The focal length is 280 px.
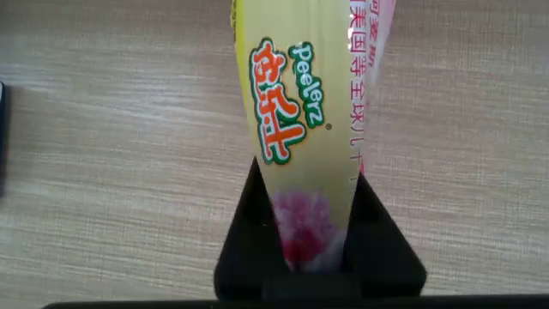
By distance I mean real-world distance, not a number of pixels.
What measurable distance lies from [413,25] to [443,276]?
0.204 metres

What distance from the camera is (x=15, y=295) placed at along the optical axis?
24.3 centimetres

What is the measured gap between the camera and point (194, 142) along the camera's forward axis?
237mm

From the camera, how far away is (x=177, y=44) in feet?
0.787

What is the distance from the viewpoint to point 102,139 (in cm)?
24.3

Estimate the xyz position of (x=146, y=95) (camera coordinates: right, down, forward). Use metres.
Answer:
(-0.108, -0.050, 0.241)

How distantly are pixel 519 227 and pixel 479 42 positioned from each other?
0.492 feet

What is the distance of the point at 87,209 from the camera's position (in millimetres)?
242

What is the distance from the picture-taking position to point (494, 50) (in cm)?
22.1

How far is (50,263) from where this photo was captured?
0.241 metres

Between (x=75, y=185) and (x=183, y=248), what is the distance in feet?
0.362

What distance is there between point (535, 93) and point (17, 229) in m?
0.448

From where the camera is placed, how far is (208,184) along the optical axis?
23.5 centimetres

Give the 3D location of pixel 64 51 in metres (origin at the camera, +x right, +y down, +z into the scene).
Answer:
(-0.184, -0.091, 0.248)
